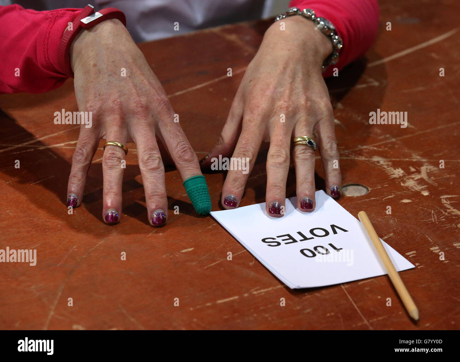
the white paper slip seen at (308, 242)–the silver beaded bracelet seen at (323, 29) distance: 0.27 m.
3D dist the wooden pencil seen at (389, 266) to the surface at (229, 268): 0.12 m.
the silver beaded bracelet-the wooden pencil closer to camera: The wooden pencil.
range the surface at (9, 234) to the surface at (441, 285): 0.32 m.
